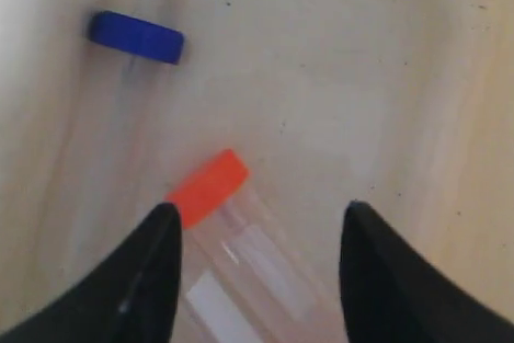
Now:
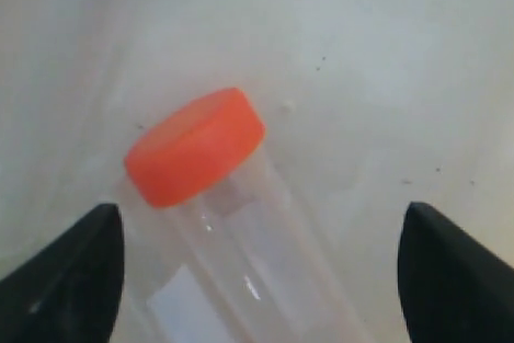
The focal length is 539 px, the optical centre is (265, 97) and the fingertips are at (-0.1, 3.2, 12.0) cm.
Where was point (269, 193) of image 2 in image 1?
[255, 213]
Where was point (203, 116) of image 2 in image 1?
[206, 164]
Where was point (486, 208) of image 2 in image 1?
[407, 208]
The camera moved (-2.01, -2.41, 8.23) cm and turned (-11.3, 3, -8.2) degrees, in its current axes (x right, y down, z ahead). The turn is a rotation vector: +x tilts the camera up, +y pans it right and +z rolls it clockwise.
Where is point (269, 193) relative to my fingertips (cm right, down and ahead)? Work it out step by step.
Same point in image 1: (255, 213)
Lens distortion: small
With the camera's turn undone = (255, 213) rotated by (11.3, -3, 8.2) degrees = (219, 101)
Disparity in y = 101 - 193 = -92 px
Pixels from centre = 101 - 97 = 4 px
Depth = (focal length · move down - pixels from centre · move ahead) / disparity = (539 · (-2.41) - 4 · 8.23) / (-92) = (-1298.99 - 32.92) / (-92) = -1331.91 / (-92) = 14.5 cm
Right of the camera = (x - centre x) · depth / focal length = (269 - 265) · 14.5 / 539 = 0.1 cm
Down from the camera = (y - centre y) · depth / focal length = (193 - 97) · 14.5 / 539 = 2.6 cm
From the fingertips = (right, down, depth) - fingertips = (0.1, 2.6, 14.5) - (-0.1, 3.2, 12.0) = (0.2, -0.6, 2.5) cm
Would closing now pinch that exact spot? no
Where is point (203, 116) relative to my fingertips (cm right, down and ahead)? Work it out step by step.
Same point in image 1: (206, 164)
Lens distortion: small
With the camera's turn undone = (206, 164) rotated by (11.3, -3, 8.2) degrees = (176, 47)
Disparity in y = 47 - 116 = -69 px
Pixels from centre = 47 - 97 = -50 px
Depth = (focal length · move down - pixels from centre · move ahead) / disparity = (539 · (-2.41) - (-50) · 8.23) / (-69) = (-1298.99 - (-411.5)) / (-69) = -887.49 / (-69) = 12.9 cm
Right of the camera = (x - centre x) · depth / focal length = (203 - 265) · 12.9 / 539 = -1.5 cm
Down from the camera = (y - centre y) · depth / focal length = (116 - 97) · 12.9 / 539 = 0.5 cm
From the fingertips = (right, down, depth) - fingertips = (-1.5, 0.5, 12.9) - (-0.1, 3.2, 12.0) = (-1.4, -2.7, 0.9) cm
Would closing now pinch that exact spot? no
